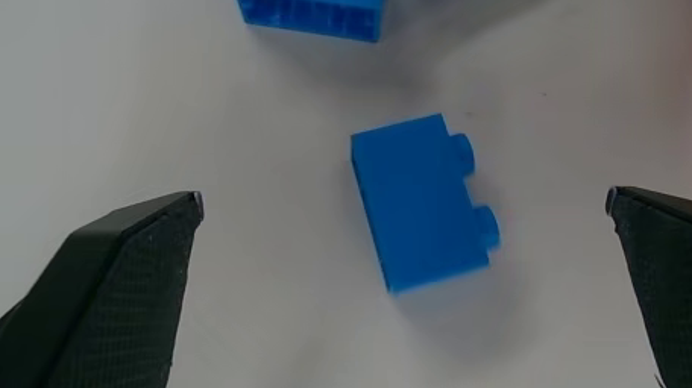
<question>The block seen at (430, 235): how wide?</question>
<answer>about 21 mm</answer>
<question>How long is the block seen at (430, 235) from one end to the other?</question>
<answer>about 33 mm</answer>
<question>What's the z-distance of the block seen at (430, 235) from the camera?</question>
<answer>about 119 mm</answer>
